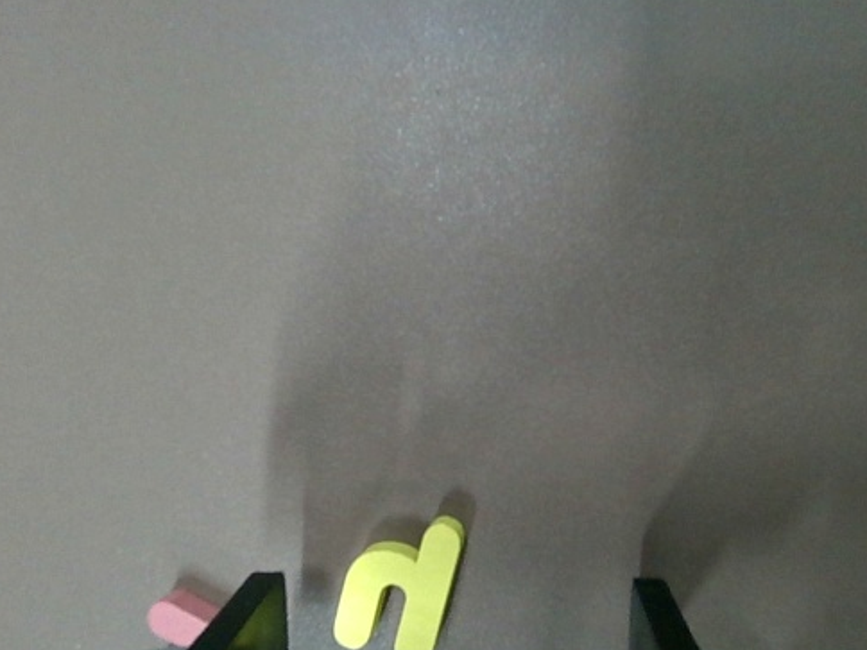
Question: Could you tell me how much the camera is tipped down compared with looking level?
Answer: approximately 78°

